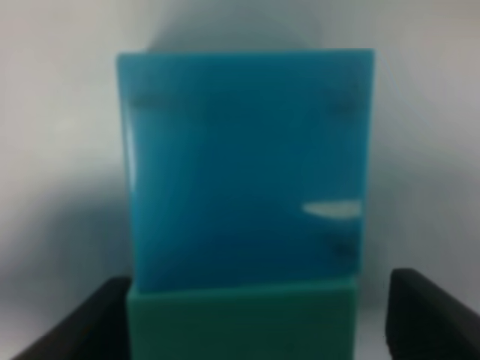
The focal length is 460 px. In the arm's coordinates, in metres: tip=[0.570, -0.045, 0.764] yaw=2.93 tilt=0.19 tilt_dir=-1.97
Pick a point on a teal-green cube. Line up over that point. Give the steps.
Teal-green cube: pixel (240, 322)
Where the gripper would land: (251, 294)
Gap right in the picture ~ -0.005 m
Gap up in the picture ~ 0.010 m (as if seen from straight overhead; perspective puts the point's pixel below the landing spot)
Picture right, in the arm's axes = (cos(yaw), sin(yaw)) = (cos(2.93), sin(2.93)) = (-0.978, 0.210)
Picture up, in the arm's axes = (-sin(yaw), cos(yaw)) = (-0.210, -0.978)
Move = gap right * picture right + gap up * picture up = -0.005 * (-0.978, 0.210) + 0.010 * (-0.210, -0.978) = (0.003, -0.011) m
New position = tip + move = (0.570, -0.045) + (0.003, -0.011) = (0.573, -0.056) m
Length of the move = sqrt(0.003**2 + (-0.011)**2) = 0.011 m
Lined up before moving (within 0.02 m)? 0.011 < 0.02, so yes
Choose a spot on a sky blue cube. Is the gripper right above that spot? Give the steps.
Sky blue cube: pixel (244, 169)
Where the gripper would land: (251, 294)
Gap right in the picture ~ -0.004 m
Gap up in the picture ~ 0.039 m
Picture right, in the arm's axes = (cos(yaw), sin(yaw)) = (cos(2.93), sin(2.93)) = (-0.978, 0.210)
Picture up, in the arm's axes = (-sin(yaw), cos(yaw)) = (-0.210, -0.978)
Move = gap right * picture right + gap up * picture up = -0.004 * (-0.978, 0.210) + 0.039 * (-0.210, -0.978) = (-0.004, -0.039) m
New position = tip + move = (0.570, -0.045) + (-0.004, -0.039) = (0.566, -0.084) m
Length of the move = sqrt((-0.004)**2 + (-0.039)**2) = 0.039 m
Lined up (within 0.02 m)? 0.039 >= 0.02, so no
